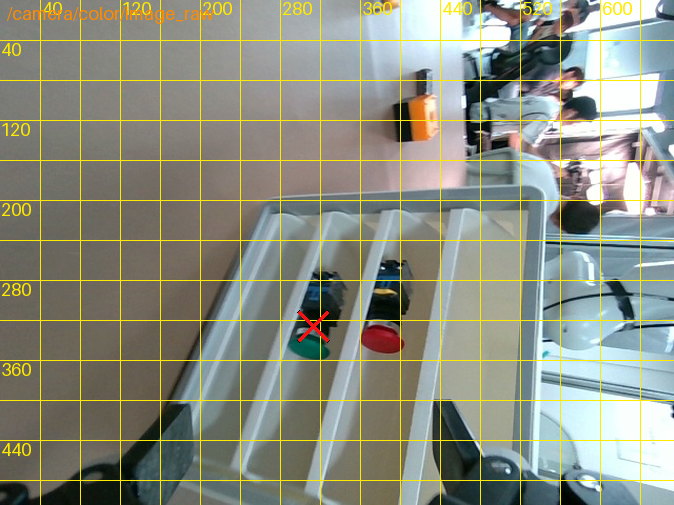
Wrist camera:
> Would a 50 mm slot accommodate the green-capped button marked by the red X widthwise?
yes
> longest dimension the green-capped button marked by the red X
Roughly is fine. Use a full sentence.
The longest side of the green-capped button marked by the red X is approximately 84 mm.
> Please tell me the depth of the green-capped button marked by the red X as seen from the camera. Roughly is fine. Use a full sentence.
In camera coordinates, the green-capped button marked by the red X has a depth of 360 mm.
